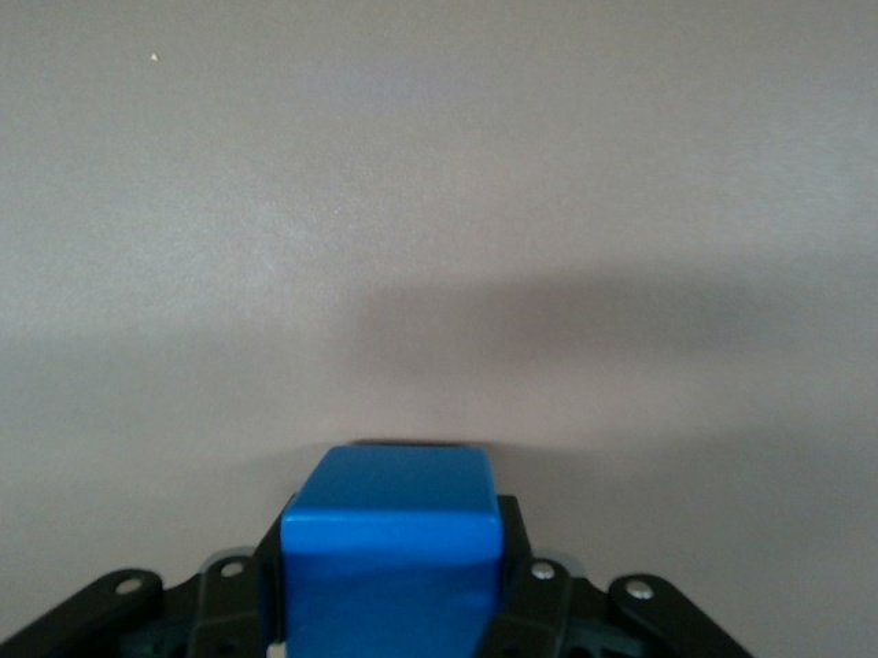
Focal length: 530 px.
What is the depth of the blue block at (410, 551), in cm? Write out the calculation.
Physical span ≈ 5.0 cm
Opposite edges: (283, 551), (501, 551)
Span in the image = 501 - 283 = 218 px
Depth = focal length * physical span / span in the image = 530 * 5.0 / 218 = 12.2 cm
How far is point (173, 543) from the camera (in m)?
0.180
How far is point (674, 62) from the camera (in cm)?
15.4
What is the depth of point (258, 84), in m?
0.161
